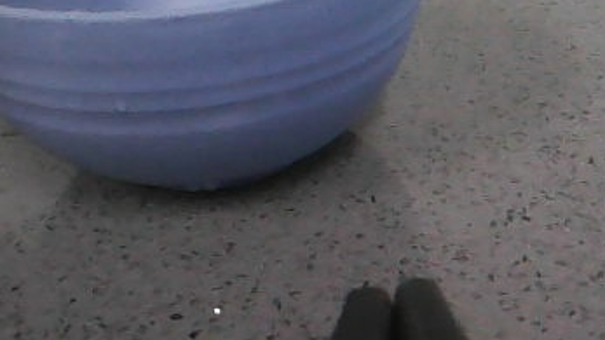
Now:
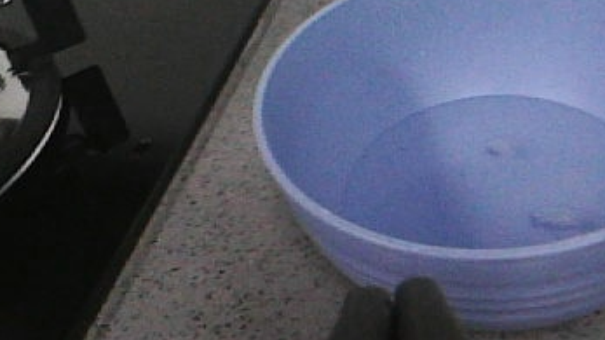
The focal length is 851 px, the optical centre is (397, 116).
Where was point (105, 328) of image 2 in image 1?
out of view
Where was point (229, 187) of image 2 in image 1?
out of view
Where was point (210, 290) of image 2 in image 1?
out of view
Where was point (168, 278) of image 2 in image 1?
out of view
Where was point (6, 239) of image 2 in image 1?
out of view
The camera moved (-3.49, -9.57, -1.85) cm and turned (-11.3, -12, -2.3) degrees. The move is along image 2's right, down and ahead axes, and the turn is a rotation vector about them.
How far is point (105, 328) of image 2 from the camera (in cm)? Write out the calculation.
In image 1: out of view, so can't triangulate
Depth by eye ≈ 29.9 cm
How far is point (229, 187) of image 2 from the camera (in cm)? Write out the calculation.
In image 1: out of view, so can't triangulate
Depth by eye ≈ 34.8 cm
